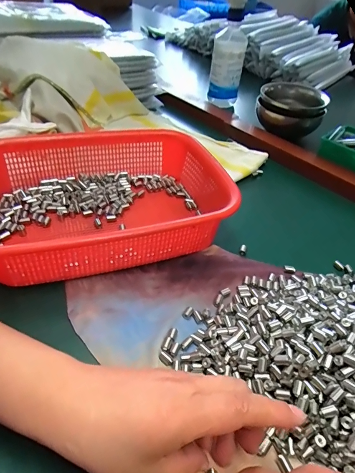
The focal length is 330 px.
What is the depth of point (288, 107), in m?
0.606
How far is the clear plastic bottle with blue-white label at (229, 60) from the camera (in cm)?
70.1
